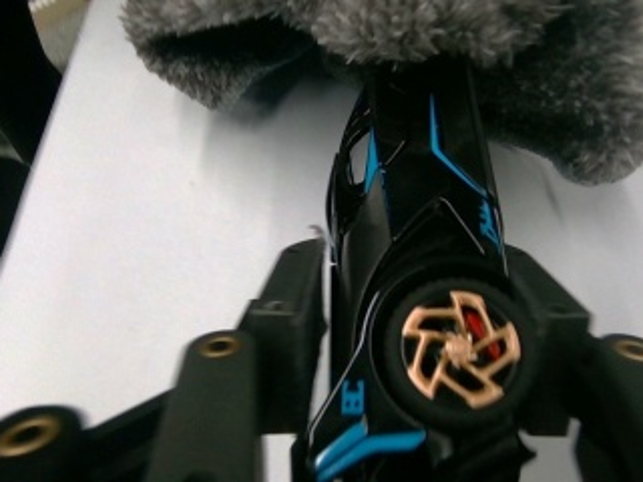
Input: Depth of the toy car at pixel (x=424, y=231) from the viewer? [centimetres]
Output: 7.2 centimetres
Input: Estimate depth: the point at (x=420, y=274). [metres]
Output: 0.067 metres
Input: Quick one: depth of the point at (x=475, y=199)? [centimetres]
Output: 7.2 centimetres
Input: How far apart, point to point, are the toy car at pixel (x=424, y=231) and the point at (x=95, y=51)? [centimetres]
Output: 22.0 centimetres
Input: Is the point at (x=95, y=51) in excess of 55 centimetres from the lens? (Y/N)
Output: N
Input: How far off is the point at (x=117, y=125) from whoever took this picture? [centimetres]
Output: 19.4 centimetres
